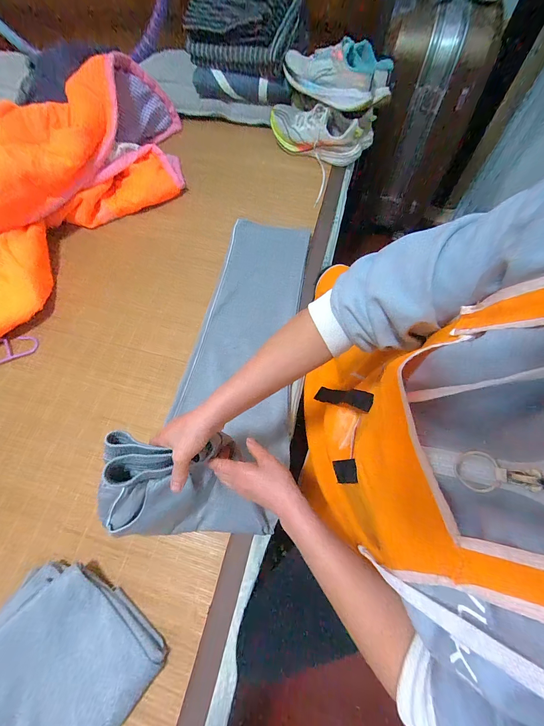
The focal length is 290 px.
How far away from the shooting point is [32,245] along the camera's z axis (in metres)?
0.710

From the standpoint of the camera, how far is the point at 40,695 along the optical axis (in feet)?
1.471

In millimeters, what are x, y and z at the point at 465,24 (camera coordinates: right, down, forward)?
(440, -766, 665)

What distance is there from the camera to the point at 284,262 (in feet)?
2.477

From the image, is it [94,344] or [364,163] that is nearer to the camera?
[94,344]

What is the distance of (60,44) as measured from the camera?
1025mm

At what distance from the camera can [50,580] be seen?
0.493m

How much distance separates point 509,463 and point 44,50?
1728 millimetres

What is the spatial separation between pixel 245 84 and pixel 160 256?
1.758ft

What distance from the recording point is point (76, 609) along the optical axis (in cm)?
48.4

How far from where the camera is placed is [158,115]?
34.31 inches

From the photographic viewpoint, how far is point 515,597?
141mm

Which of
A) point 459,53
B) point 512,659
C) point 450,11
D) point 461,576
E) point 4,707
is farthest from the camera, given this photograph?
point 459,53

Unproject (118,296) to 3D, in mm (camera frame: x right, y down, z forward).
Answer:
(-398, -174, 763)

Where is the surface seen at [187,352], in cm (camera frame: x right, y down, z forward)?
(-19.4, -2.4, 67.8)

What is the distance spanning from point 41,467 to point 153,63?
113.2 centimetres

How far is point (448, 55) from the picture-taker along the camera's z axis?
70.8cm

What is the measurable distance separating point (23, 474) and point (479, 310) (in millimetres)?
803

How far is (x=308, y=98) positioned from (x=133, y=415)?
91.1cm

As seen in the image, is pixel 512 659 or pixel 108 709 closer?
pixel 512 659

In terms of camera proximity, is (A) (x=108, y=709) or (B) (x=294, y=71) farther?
(B) (x=294, y=71)

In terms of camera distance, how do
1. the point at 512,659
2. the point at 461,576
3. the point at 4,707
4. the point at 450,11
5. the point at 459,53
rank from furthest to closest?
the point at 459,53 → the point at 450,11 → the point at 4,707 → the point at 461,576 → the point at 512,659

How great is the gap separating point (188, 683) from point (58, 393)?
1.960 ft
